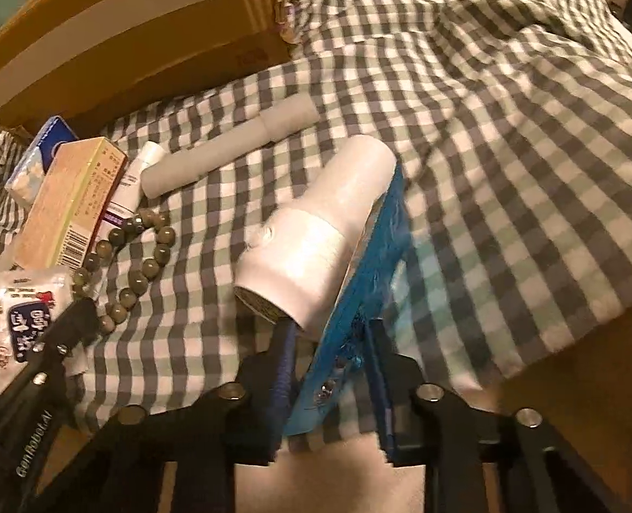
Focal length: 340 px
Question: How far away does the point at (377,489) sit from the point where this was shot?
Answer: Roughly 120 mm.

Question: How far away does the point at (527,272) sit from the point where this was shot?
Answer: Roughly 103 mm.

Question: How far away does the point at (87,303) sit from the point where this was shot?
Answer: Roughly 157 mm.

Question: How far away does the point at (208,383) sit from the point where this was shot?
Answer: Roughly 149 mm.

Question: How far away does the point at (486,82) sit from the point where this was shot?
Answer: Roughly 155 mm.

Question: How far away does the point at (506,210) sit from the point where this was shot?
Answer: Roughly 124 mm.

